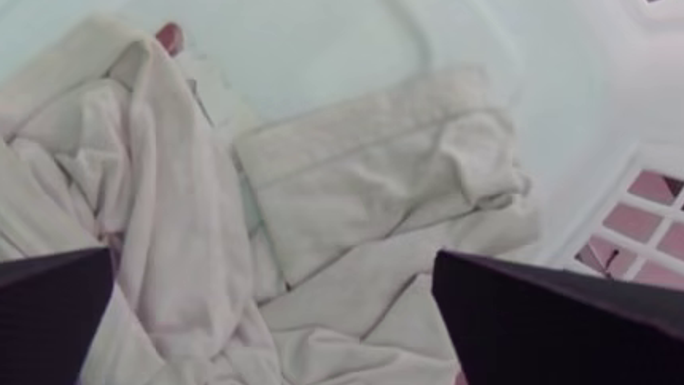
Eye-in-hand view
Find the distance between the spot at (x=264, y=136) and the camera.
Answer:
21.9 cm
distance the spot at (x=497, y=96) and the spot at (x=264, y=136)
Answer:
10.4 cm
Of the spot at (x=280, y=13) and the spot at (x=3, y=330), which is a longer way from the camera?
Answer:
the spot at (x=280, y=13)
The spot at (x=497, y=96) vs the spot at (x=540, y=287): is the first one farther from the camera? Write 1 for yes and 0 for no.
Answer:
1
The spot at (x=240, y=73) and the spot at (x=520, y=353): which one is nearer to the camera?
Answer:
the spot at (x=520, y=353)
